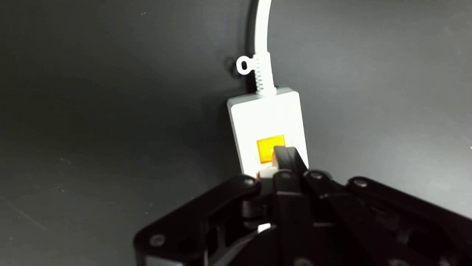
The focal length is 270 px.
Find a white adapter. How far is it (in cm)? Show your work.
Position in the image: (266, 116)
Endpoints: (234, 138), (302, 125)
Apparent span = sqrt((302 - 234)^2 + (138 - 125)^2) = 69 px
True span ≈ 5.0 cm
Depth = focal length * true span / apparent span = 270 * 5.0 / 69 = 19.6 cm
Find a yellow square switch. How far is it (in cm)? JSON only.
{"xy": [266, 143], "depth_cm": 19.4}
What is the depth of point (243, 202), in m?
0.113
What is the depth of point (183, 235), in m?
0.087
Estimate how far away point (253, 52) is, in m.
0.209
